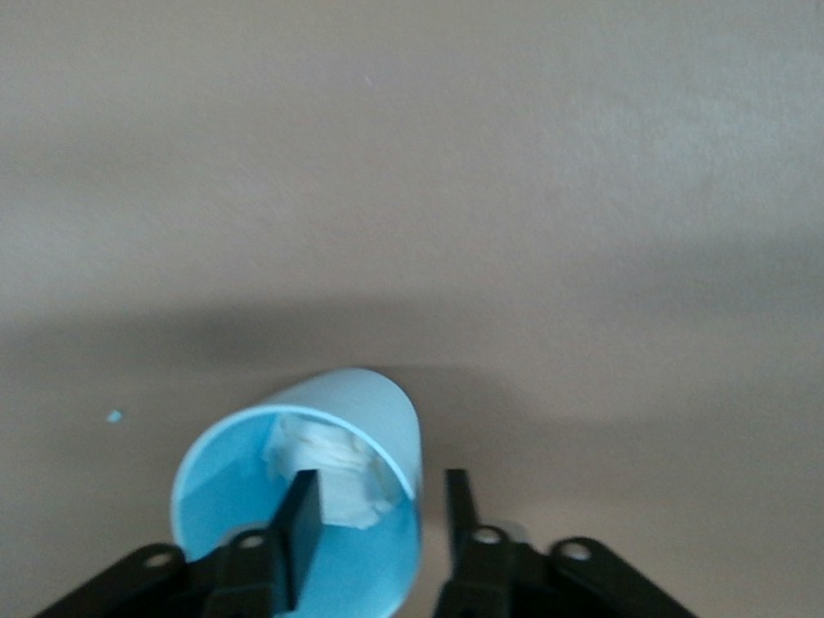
lateral/vertical alignment correction for the light-blue cup
Tell me briefly.
Answer:
It needs 0.6 cm left and 2.6 cm down.
